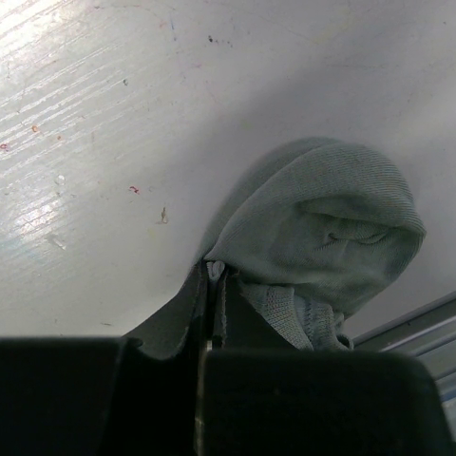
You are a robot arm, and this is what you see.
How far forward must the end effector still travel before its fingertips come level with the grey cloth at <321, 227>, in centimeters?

1.0 cm

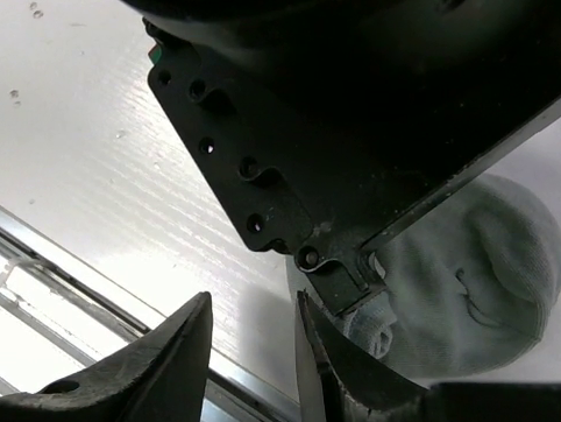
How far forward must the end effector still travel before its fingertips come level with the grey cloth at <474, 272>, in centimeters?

1.8 cm

